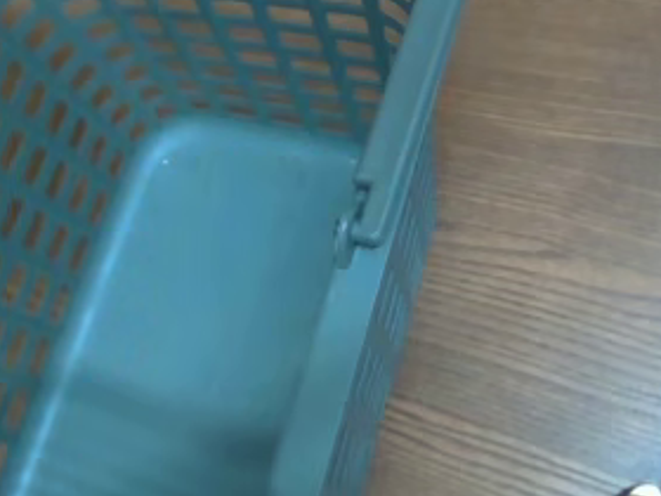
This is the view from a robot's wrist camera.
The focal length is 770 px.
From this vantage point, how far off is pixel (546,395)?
0.477 m or so.
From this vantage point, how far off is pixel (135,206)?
0.575 m or so.
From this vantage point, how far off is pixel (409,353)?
0.506 m or so.
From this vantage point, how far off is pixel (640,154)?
0.508 m or so.
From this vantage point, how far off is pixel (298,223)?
0.539 m or so.
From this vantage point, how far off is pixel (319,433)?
0.229 m or so.
